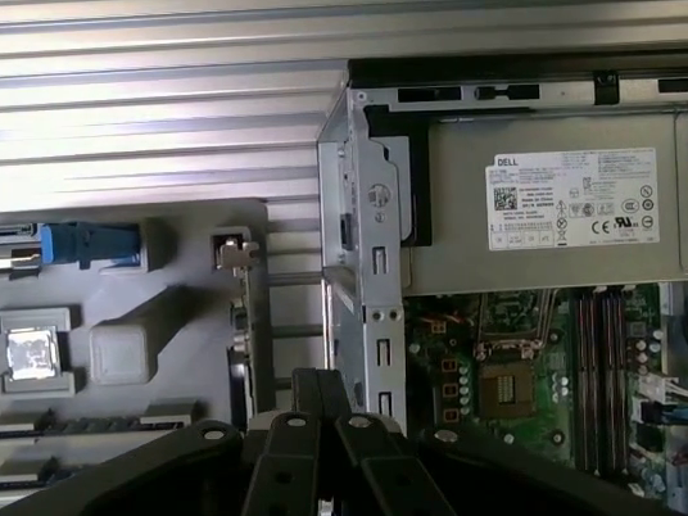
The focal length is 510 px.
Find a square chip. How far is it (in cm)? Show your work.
Pixel: (506, 384)
Endpoints: (479, 390), (533, 390)
Apparent span = 533 - 479 = 54 px
Real span: about 4.0 cm
Depth = focal length * real span / apparent span = 510 * 4.0 / 54 = 37.8 cm
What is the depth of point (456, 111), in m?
0.215
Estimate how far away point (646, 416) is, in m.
0.360
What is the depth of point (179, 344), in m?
0.373
